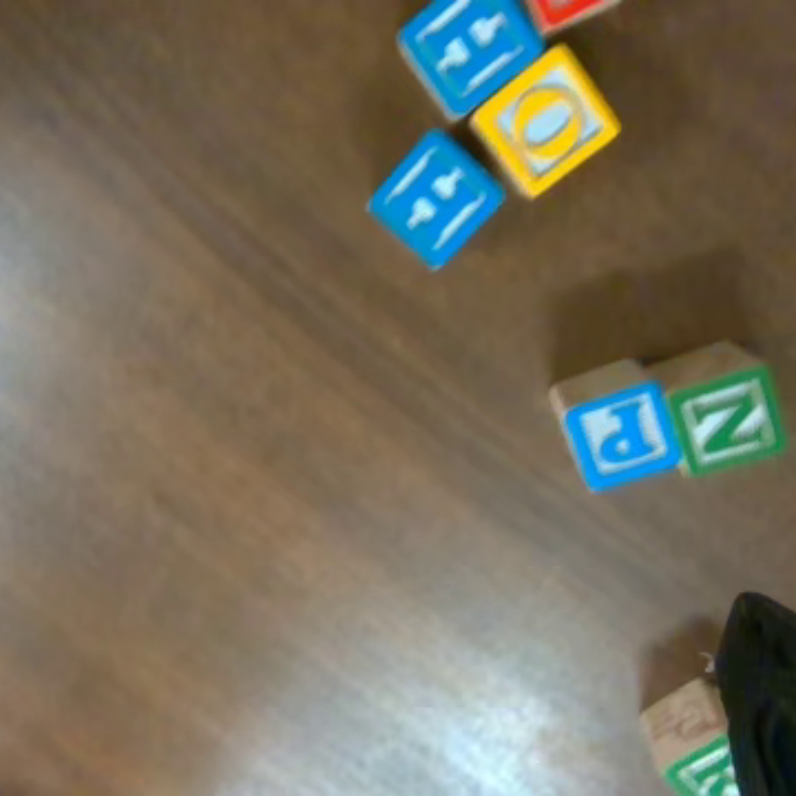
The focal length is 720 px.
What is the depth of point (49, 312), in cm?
28.1
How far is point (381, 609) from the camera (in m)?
0.295
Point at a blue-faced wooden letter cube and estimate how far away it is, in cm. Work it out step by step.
Pixel: (436, 200)
Endpoints: (399, 238), (472, 160)
Size in the image = sqrt((472 - 399)**2 + (238 - 160)**2) = 107 px
Physical size ~ 3.1 cm
Depth = focal length * physical size / size in the image = 720 * 3.1 / 107 = 20.9 cm
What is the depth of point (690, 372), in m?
0.229
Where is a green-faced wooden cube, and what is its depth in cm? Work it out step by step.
Pixel: (715, 379)
Endpoints: (703, 350), (741, 466)
Size in the image = sqrt((741 - 703)**2 + (466 - 350)**2) = 122 px
Physical size ~ 3.9 cm
Depth = focal length * physical size / size in the image = 720 * 3.9 / 122 = 23.0 cm
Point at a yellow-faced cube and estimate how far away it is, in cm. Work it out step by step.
Pixel: (545, 122)
Endpoints: (514, 80), (578, 165)
Size in the image = sqrt((578 - 514)**2 + (165 - 80)**2) = 106 px
Physical size ~ 3.0 cm
Depth = focal length * physical size / size in the image = 720 * 3.0 / 106 = 20.4 cm
